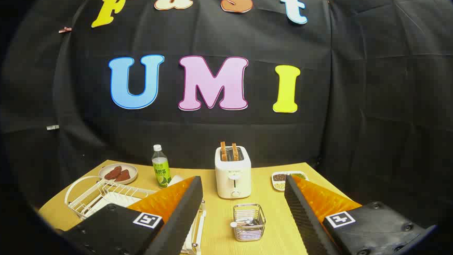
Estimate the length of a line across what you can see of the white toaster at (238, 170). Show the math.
Actual span ~ 11.6 cm
Opposite edges: (214, 170), (251, 170)
Apparent span = 251 - 214 = 37 px
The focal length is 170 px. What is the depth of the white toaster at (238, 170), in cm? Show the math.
Distance = focal length * actual span / apparent span = 170 * 11.6 / 37 = 53.3 cm
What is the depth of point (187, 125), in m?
0.792
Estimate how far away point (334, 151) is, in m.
0.989
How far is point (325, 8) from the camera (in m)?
0.943
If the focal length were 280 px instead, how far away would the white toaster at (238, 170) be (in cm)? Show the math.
Distance = focal length * actual span / apparent span = 280 * 11.6 / 37 = 87.8 cm
